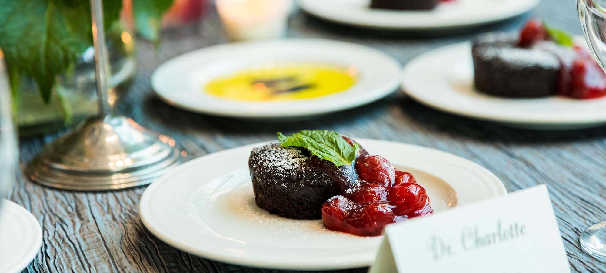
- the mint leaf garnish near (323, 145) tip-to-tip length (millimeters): 48
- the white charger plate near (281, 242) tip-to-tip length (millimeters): 211
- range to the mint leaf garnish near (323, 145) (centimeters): 55.2
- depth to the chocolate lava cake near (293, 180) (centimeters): 55.4
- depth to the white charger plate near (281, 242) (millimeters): 517
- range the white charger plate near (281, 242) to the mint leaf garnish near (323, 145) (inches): 2.6
